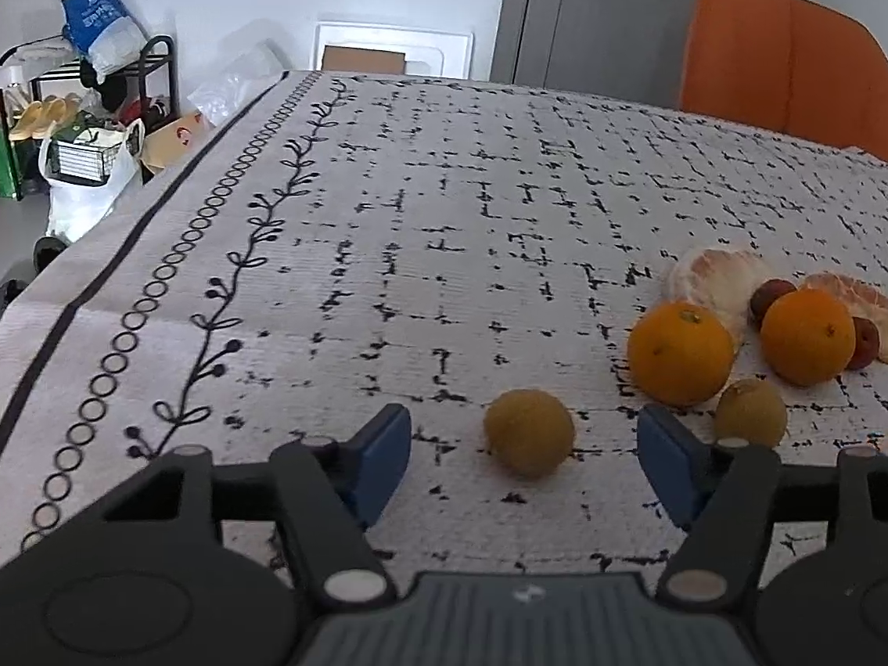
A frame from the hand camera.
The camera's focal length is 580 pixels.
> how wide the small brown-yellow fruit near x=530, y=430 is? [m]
0.028 m
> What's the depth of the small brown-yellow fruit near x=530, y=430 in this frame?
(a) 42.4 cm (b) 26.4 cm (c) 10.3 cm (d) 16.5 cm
(d)
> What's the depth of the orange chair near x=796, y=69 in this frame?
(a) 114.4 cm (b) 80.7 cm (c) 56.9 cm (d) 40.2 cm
(b)
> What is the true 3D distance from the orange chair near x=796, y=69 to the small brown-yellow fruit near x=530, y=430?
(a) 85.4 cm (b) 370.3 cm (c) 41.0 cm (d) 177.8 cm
(a)
